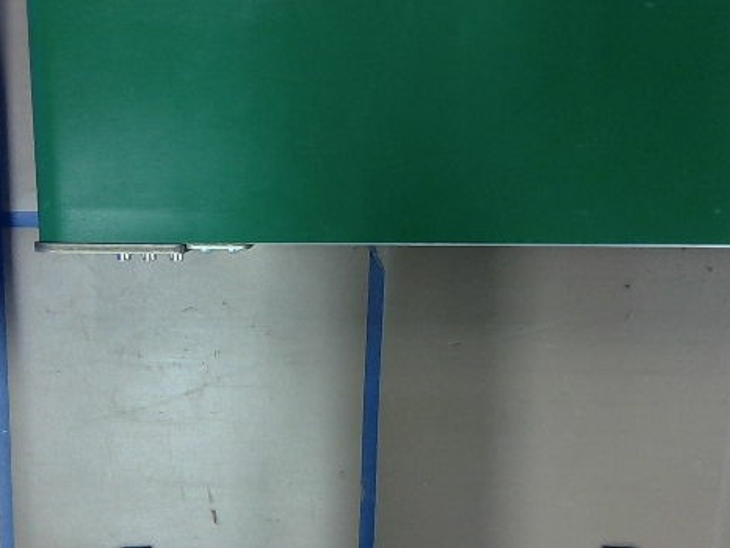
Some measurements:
[request] The spot at pixel [596, 235] from the spot at pixel [171, 490], distance?
A: 1.448 m
B: 0.668 m
C: 0.308 m
[reply] C: 0.308 m
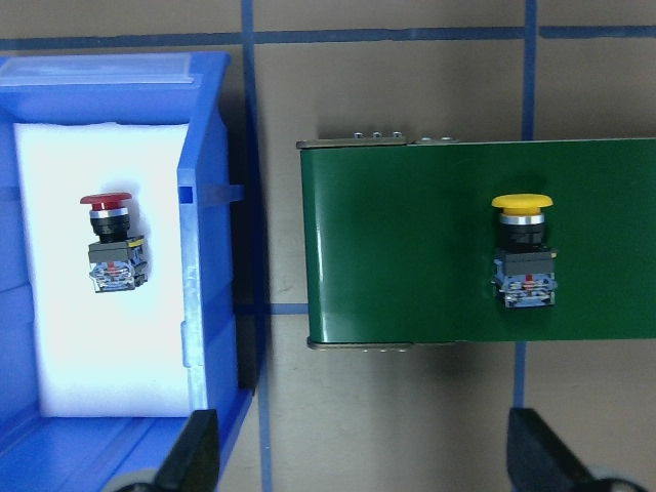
[request] The spot at pixel [181, 187] from the spot at pixel [86, 418], distance?
A: 0.268 m
B: 0.454 m
[reply] A: 0.268 m
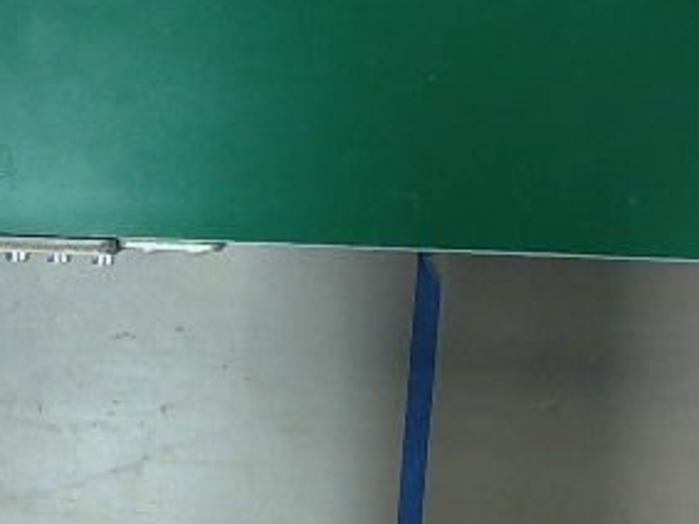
[request] The spot at pixel [569, 77] from the spot at pixel [505, 500], distance?
A: 0.088 m
B: 0.180 m
C: 0.368 m
[reply] B: 0.180 m
